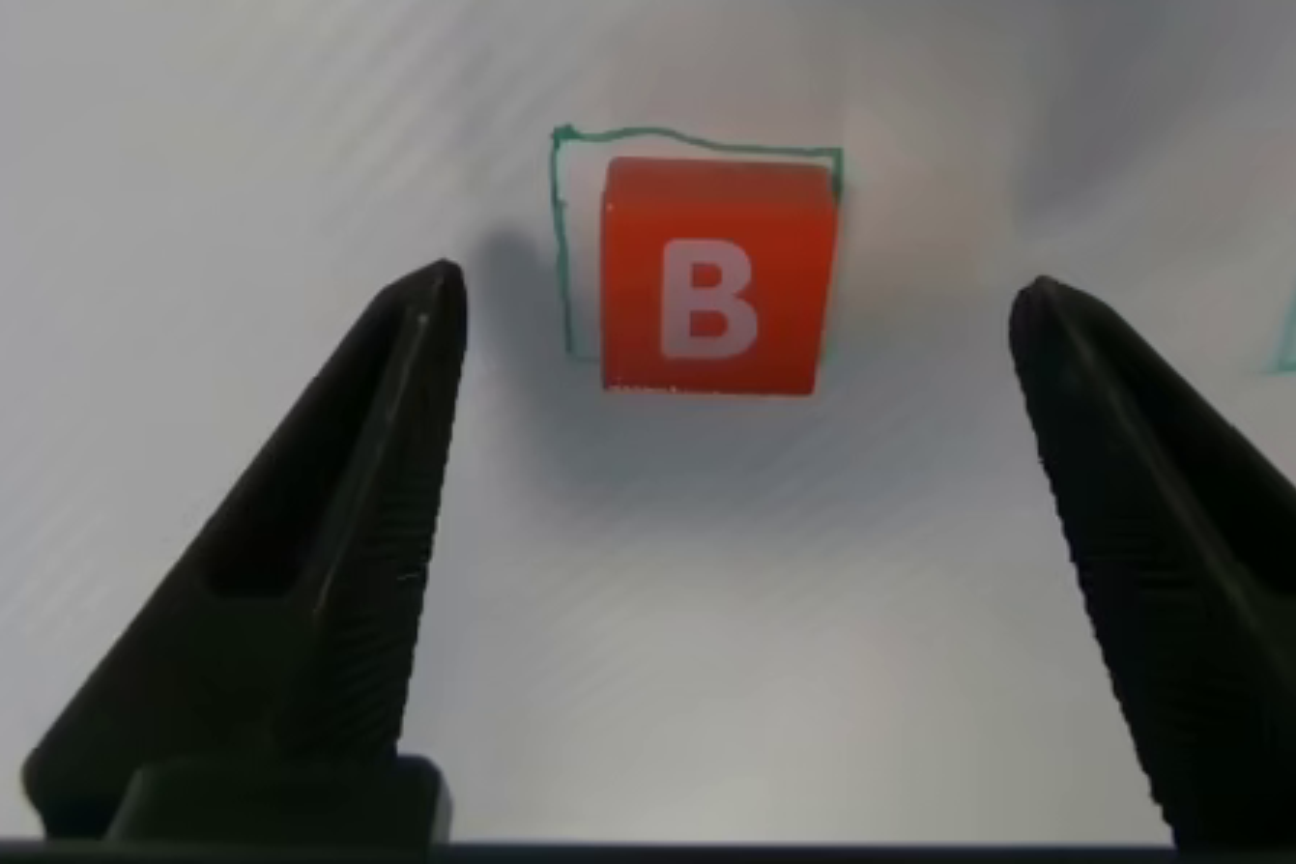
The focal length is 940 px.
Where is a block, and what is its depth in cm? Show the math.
Location: (717, 230)
Edges: (712, 393), (721, 161)
Span in the image = √((721 - 712)² + (393 - 161)²) = 232 px
True span ≈ 3.2 cm
Depth = focal length · true span / span in the image = 940 · 3.2 / 232 = 13.0 cm
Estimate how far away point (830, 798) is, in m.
0.202
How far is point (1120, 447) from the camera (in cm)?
9.2
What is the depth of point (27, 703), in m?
0.189
